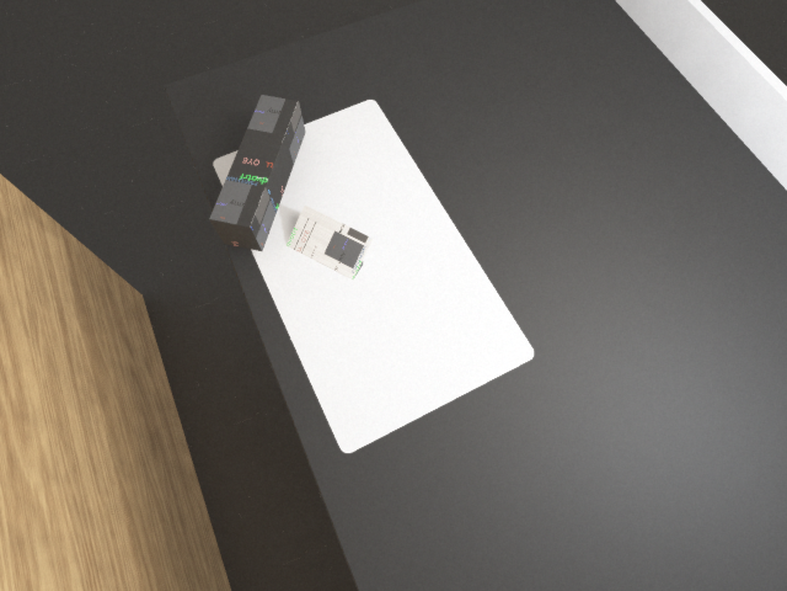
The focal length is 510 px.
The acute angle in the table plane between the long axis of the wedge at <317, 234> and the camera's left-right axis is 29 deg.
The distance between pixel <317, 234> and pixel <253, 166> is 144 millimeters.
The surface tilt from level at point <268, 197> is 89 deg.
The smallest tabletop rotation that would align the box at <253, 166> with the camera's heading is 12 deg.
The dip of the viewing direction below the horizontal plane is 67 deg.
